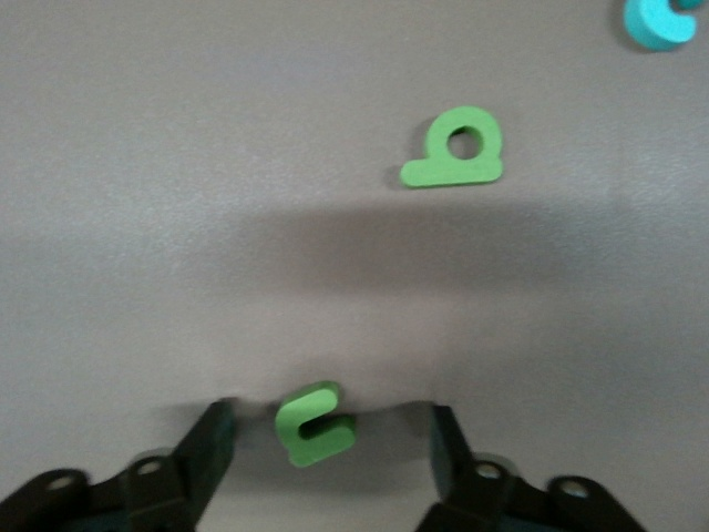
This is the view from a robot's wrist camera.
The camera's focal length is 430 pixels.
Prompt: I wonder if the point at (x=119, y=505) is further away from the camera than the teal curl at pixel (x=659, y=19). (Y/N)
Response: N

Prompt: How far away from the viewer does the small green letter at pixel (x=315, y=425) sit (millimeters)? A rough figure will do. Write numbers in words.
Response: one hundred fifty-two millimetres

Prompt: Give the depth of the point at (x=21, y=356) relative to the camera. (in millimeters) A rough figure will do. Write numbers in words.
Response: one hundred forty-nine millimetres

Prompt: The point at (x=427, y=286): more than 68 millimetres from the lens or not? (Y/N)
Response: Y

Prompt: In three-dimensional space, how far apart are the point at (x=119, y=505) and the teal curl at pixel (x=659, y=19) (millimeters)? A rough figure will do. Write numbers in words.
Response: two hundred three millimetres

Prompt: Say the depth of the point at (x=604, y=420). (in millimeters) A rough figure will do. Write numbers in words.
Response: one hundred fifty-four millimetres

